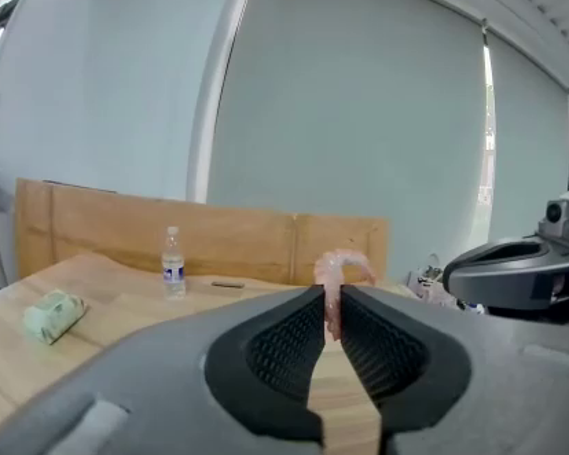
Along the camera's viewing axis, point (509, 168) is 97 centimeters out.
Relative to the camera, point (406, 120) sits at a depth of 95 centimeters.
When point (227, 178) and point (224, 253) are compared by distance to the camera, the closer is point (224, 253).
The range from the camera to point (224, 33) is 79 centimeters.
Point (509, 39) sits 63 centimeters from the camera.
